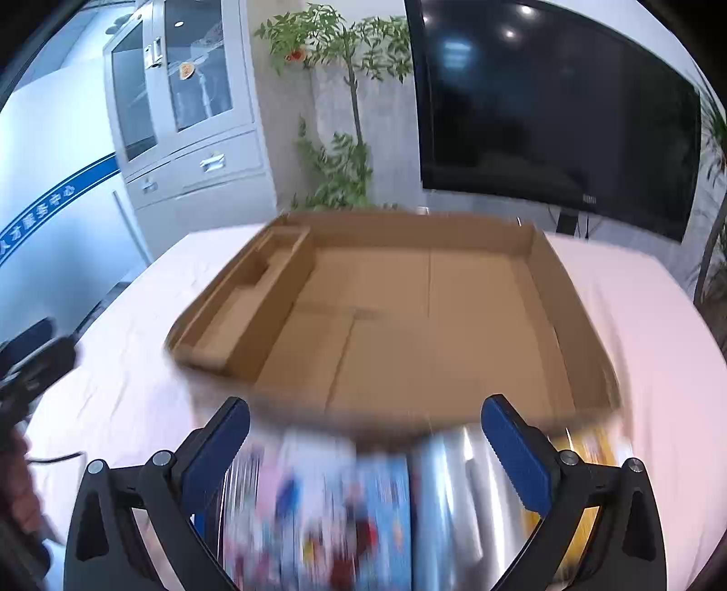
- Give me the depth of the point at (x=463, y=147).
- I'd estimate 644 mm.
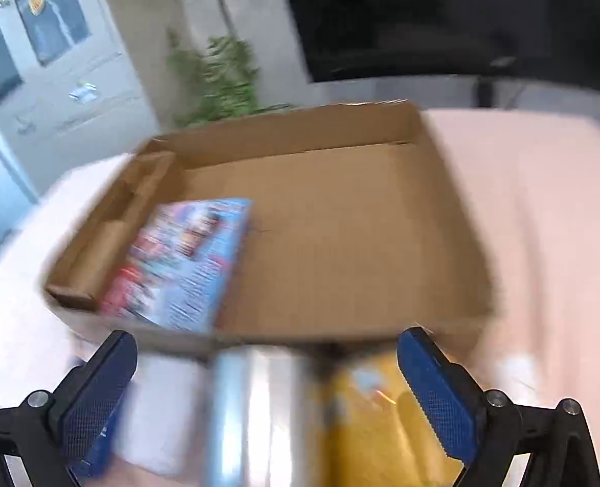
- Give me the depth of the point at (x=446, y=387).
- I'd estimate 73 mm.
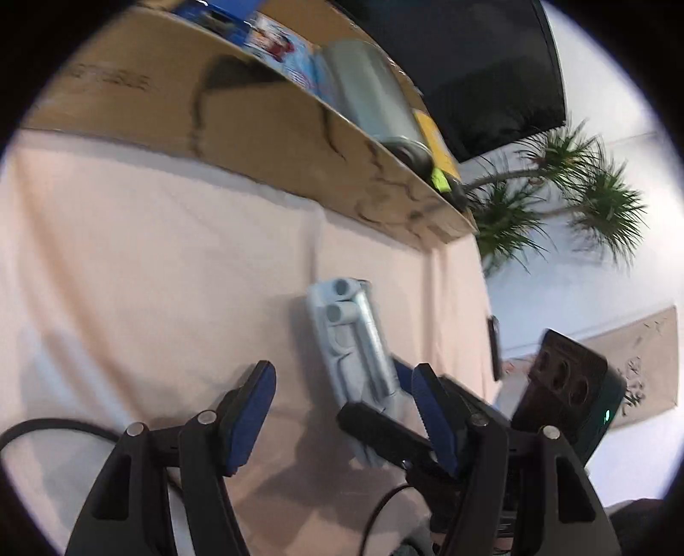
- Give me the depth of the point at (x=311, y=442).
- I'd estimate 140 mm.
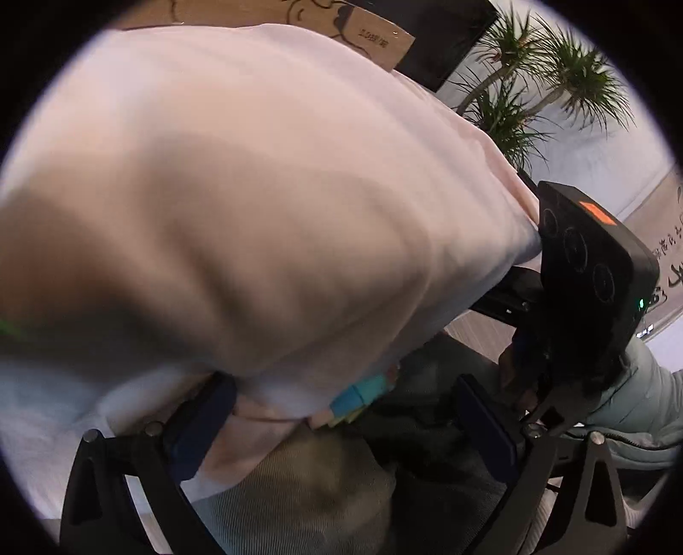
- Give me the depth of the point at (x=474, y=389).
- I'd estimate 94 mm.
